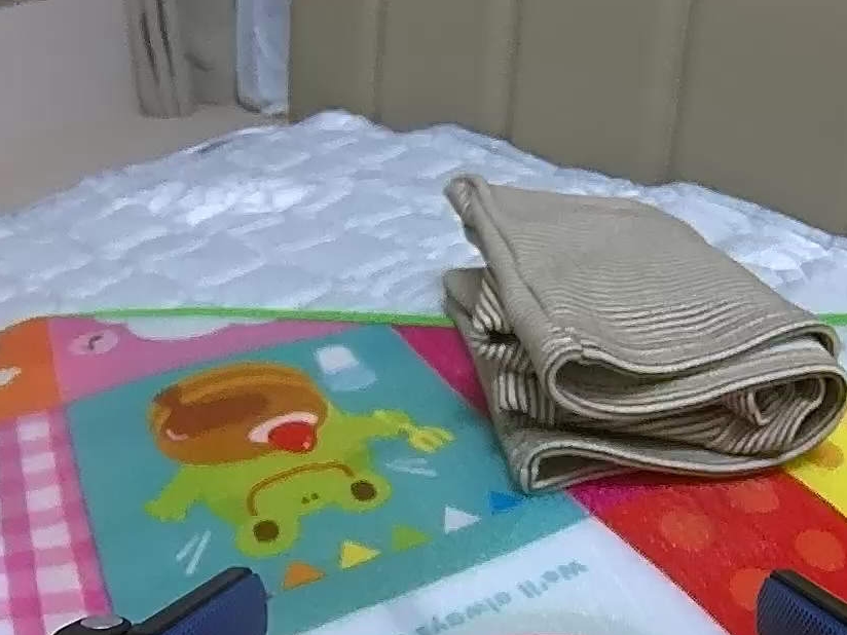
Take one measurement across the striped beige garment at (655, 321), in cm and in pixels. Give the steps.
Actual size: about 15.0 cm
Opposite edges: (462, 335), (805, 311)
Size in pixels = sqrt((805 - 462)^2 + (335 - 311)^2) = 344 px
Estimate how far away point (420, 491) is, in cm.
30.5
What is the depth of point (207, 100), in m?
1.420
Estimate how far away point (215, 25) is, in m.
1.358
